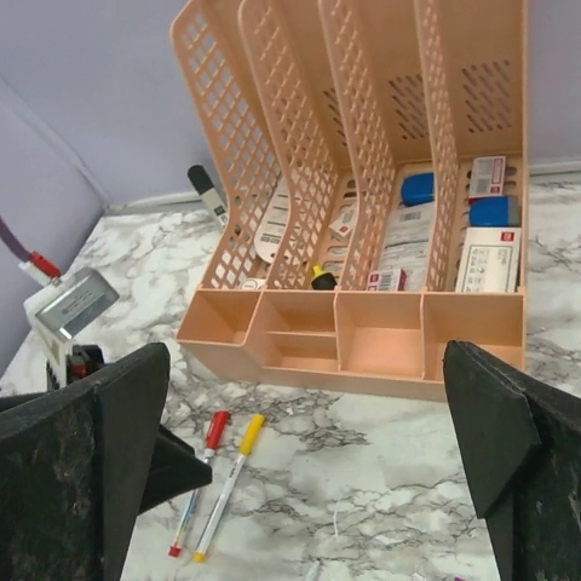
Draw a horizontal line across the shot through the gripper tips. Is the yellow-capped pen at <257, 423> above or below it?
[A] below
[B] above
[A]
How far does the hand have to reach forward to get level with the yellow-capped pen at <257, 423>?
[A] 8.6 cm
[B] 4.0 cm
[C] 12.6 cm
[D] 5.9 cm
[C]
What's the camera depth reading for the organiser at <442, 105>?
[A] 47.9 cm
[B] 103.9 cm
[A]
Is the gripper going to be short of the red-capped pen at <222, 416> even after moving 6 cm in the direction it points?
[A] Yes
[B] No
[A]
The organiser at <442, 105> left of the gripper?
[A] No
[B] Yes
[A]
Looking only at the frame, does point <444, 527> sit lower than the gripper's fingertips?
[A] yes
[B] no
[A]
